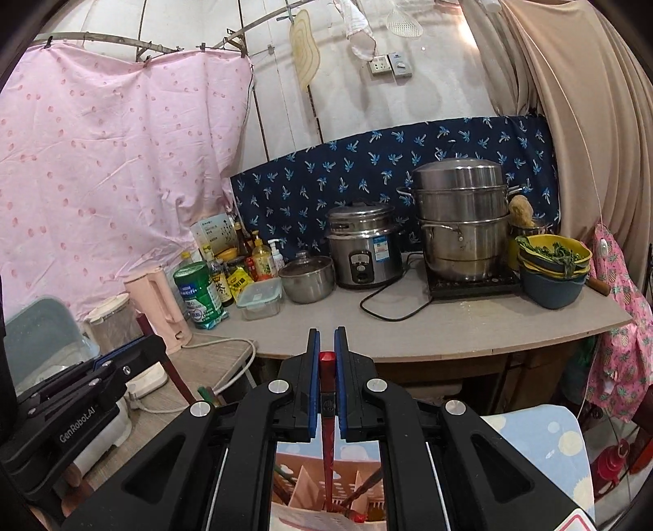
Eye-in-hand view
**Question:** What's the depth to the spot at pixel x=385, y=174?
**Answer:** 919 millimeters.

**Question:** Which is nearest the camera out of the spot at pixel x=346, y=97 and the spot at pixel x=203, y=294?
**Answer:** The spot at pixel x=203, y=294.

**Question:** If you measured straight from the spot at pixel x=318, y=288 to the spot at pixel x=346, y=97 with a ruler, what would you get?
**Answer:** 853 millimeters.

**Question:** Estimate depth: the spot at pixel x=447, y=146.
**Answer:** 799 millimeters.

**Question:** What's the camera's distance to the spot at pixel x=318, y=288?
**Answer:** 829 millimeters.

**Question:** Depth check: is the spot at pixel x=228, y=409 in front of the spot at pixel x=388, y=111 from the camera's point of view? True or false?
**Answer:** True.

